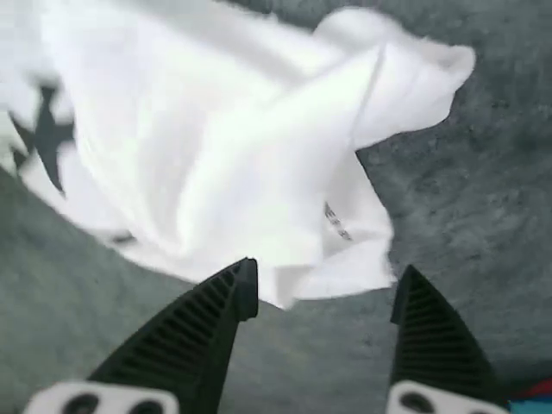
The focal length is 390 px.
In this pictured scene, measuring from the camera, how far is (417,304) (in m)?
0.103

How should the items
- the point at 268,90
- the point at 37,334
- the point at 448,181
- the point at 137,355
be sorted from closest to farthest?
1. the point at 137,355
2. the point at 268,90
3. the point at 448,181
4. the point at 37,334

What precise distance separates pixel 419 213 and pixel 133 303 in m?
0.160

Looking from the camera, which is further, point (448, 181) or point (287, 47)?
point (448, 181)

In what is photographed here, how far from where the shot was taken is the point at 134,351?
0.087 meters

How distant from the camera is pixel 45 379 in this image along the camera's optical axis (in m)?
0.242

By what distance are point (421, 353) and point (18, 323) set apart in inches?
9.14

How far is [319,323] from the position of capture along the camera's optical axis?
220 millimetres

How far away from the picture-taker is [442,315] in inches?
3.88

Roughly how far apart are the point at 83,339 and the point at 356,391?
0.167 m

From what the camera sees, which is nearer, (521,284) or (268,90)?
(268,90)

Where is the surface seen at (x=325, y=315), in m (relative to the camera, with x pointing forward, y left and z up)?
(0.218, -0.023, -0.060)

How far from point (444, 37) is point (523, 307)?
0.492ft

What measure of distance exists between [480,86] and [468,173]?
0.039 m

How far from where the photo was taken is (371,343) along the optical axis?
0.226m

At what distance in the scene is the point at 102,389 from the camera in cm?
7.4

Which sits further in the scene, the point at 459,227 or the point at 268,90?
the point at 459,227

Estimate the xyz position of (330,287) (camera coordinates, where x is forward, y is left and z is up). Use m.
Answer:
(0.205, -0.024, -0.042)

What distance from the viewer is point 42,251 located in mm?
204

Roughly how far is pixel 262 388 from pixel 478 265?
14.6 cm

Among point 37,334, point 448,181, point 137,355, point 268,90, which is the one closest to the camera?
point 137,355

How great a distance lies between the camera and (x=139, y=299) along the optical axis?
0.216 meters

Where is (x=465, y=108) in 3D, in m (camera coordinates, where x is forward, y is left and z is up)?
(0.169, -0.078, 0.043)
